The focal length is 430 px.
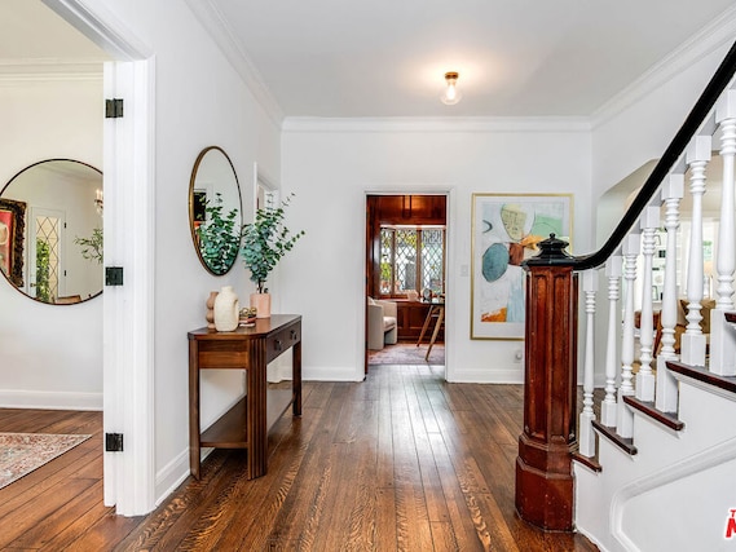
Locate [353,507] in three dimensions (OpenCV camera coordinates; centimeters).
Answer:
(-7, 107, 200)

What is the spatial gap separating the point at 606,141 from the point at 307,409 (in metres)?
3.63

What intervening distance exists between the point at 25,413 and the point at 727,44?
5.42 meters

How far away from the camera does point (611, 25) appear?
8.80 ft

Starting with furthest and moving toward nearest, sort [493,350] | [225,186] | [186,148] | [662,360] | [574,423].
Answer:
[493,350], [225,186], [186,148], [574,423], [662,360]

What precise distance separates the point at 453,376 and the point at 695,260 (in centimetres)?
329

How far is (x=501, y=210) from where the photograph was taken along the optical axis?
437 cm

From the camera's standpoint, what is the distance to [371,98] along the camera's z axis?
3.84 meters

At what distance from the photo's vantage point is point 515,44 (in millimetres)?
2910

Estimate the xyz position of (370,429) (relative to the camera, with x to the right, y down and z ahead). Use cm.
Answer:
(2, 107, 301)

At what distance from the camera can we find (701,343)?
1.31 m

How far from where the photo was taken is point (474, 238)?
4383 millimetres

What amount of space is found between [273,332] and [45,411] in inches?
86.9

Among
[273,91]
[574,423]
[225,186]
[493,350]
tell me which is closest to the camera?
[574,423]

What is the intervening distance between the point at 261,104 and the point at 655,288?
6.48 metres

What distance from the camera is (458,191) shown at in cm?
439

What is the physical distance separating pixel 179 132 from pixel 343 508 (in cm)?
202

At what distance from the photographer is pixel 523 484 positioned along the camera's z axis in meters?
1.91

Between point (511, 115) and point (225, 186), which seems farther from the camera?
point (511, 115)

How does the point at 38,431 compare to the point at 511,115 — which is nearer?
the point at 38,431

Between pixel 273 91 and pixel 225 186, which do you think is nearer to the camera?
pixel 225 186

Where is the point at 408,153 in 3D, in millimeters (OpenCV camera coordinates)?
(409, -1250, 4402)

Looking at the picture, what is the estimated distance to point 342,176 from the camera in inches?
174
